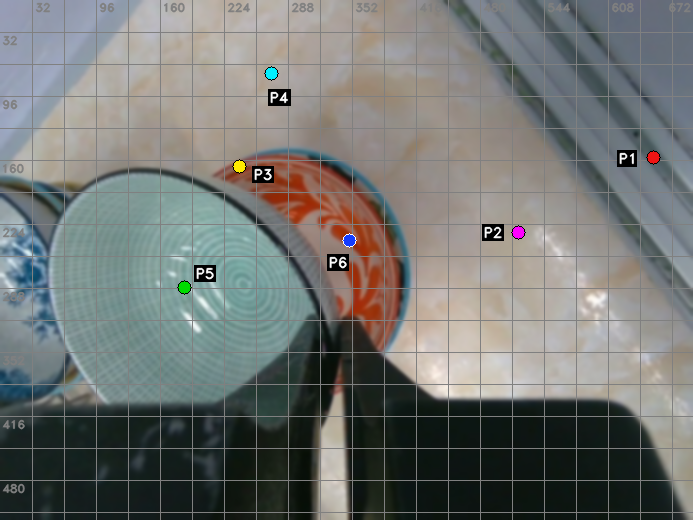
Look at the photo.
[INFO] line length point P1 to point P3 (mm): 206
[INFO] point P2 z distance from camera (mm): 238
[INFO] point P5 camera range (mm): 181
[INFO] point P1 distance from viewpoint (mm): 212
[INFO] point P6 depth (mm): 219
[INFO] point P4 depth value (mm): 274
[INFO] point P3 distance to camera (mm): 201
